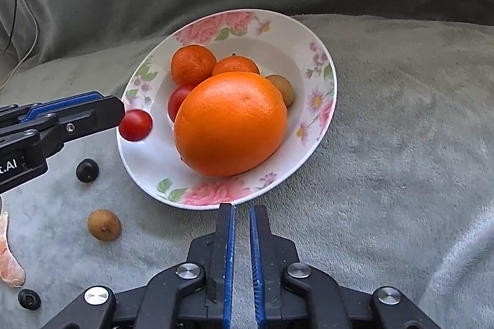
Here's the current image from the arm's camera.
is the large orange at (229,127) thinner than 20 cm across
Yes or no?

yes

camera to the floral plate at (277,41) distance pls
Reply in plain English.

23.5 cm or so.

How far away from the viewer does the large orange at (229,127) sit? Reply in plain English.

The depth is 16.5 cm.

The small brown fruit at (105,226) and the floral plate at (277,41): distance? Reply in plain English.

approx 20.4 cm

